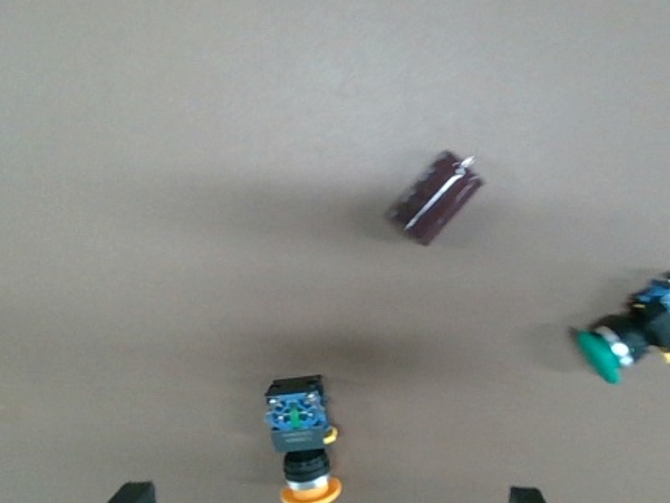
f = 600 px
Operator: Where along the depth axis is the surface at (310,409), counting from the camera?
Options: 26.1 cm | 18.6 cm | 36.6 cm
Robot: 36.6 cm
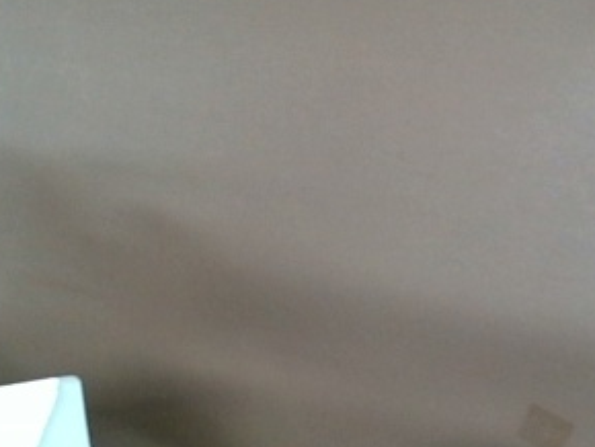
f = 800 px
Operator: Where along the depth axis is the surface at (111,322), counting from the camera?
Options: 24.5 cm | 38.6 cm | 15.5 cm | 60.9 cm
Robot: 60.9 cm
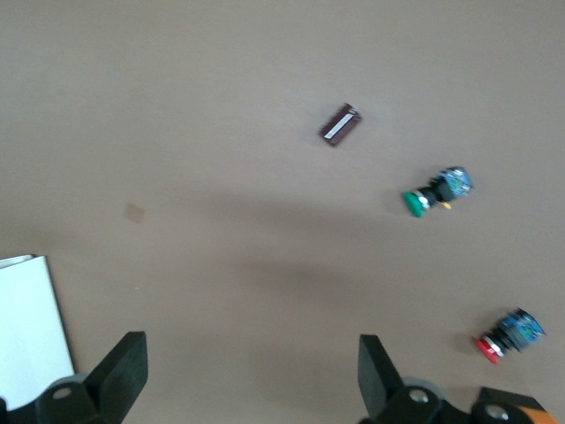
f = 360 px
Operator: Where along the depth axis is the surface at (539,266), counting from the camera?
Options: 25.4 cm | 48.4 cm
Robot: 48.4 cm
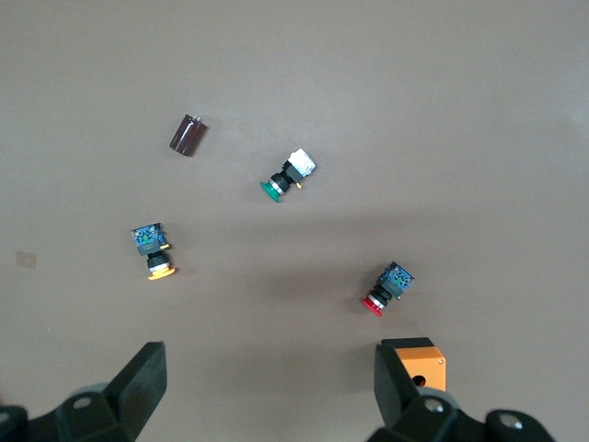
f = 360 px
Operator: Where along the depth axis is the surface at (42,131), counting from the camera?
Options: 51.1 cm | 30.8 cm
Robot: 51.1 cm
